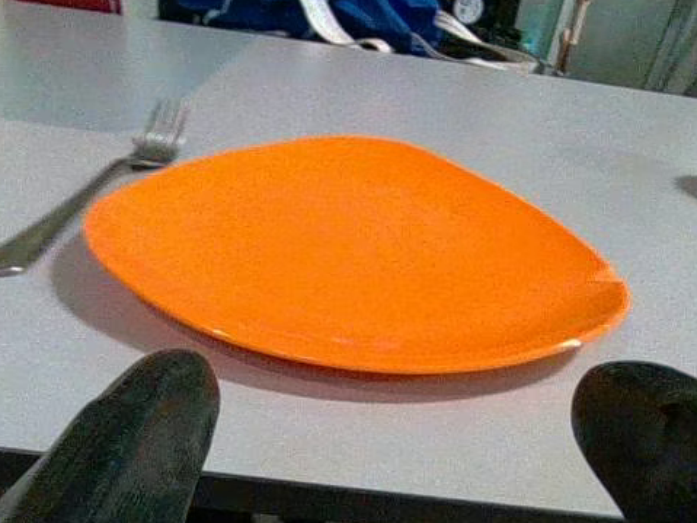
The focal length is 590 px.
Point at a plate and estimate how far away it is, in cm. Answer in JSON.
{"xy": [354, 248], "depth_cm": 28.5}
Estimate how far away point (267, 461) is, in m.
0.174
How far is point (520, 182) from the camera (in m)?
0.403
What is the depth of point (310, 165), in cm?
34.9
